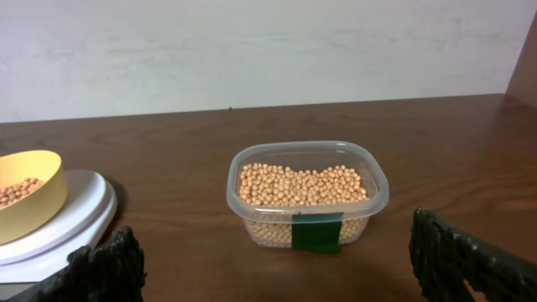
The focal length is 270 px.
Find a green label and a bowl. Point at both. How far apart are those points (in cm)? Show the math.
Green label: at (315, 235), depth ~ 26.3 cm
Bowl: at (27, 213), depth ~ 26.3 cm
Gap in the image plane ~ 28.2 cm
Depth gap = 26.3 - 26.3 = 0.0 cm
Distance = sqrt(gap in the image plane**2 + depth gap**2) = sqrt(28.2**2 + 0.0**2) = 28.2 cm
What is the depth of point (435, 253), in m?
0.078
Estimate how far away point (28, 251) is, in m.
0.267
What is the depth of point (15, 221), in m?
0.258
